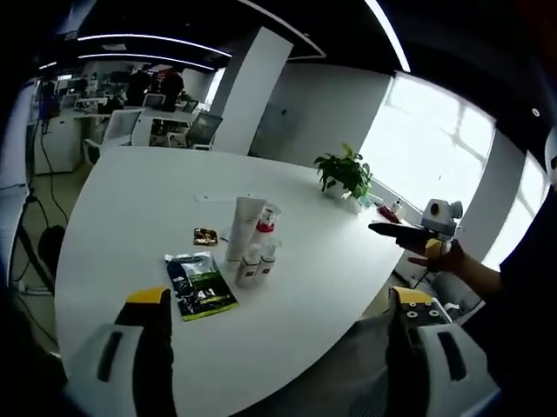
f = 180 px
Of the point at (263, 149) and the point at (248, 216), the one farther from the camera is the point at (263, 149).
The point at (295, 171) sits 1.42 m from the camera.
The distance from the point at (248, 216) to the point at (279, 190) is 0.61 m.
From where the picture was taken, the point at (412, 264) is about 1.91 m away.
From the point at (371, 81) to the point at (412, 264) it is 2.78 m.
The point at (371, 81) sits 2.11 m from the camera.
